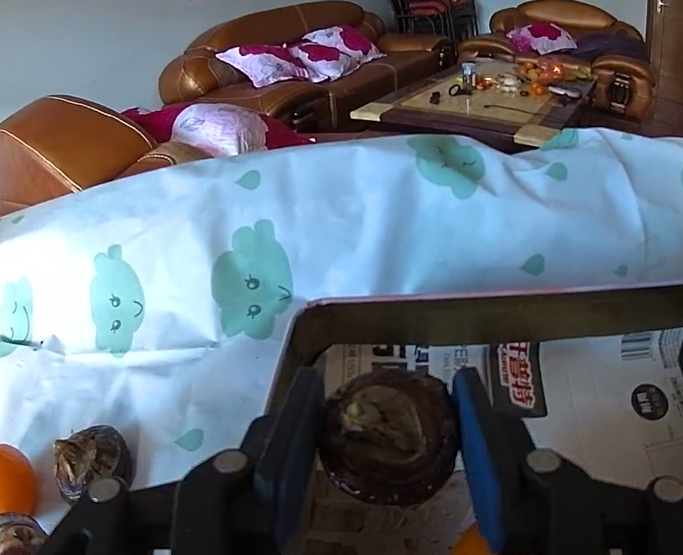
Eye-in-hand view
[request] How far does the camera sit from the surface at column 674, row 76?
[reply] 2.794 m.
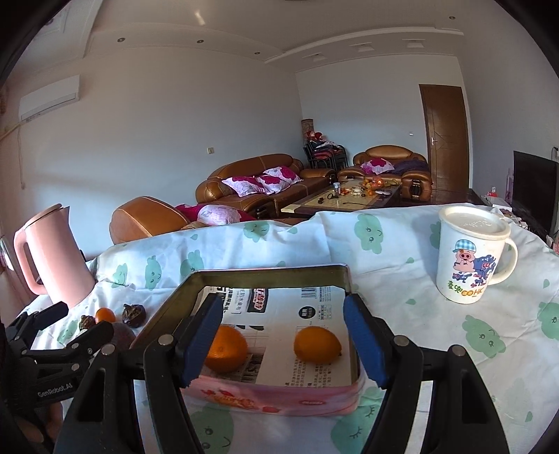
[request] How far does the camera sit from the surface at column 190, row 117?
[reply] 2.313 m.
